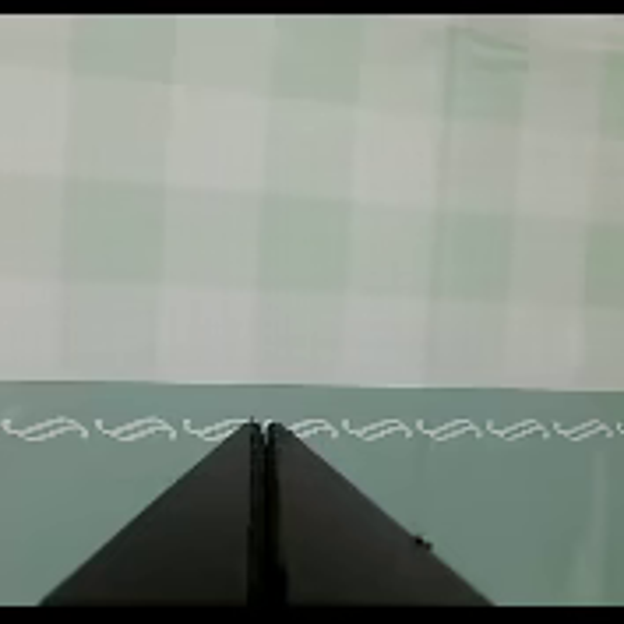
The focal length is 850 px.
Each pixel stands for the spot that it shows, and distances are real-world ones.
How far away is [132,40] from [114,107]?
27 millimetres

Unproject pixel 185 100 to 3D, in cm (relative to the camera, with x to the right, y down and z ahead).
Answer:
(-5.0, -8.4, 33.6)

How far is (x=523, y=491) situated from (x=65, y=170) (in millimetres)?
246

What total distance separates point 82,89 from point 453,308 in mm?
180

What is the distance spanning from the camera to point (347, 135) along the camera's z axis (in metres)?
0.358

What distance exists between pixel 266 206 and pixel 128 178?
5.7 cm

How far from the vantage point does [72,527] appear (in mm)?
328

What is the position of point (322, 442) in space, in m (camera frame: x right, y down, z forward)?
(0.004, 0.056, 0.360)

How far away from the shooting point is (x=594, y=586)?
1.334 ft

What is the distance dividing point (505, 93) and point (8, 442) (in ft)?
0.842

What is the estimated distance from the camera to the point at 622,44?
39.6cm

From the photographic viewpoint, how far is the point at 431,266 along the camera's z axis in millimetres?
373

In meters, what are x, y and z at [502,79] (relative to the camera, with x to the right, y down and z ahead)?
(0.084, -0.103, 0.378)

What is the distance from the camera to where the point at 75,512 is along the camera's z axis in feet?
1.078

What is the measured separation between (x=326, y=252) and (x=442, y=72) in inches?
3.69

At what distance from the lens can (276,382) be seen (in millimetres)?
353

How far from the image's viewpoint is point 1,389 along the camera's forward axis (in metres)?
0.319

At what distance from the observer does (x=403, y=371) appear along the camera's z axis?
1.218 ft
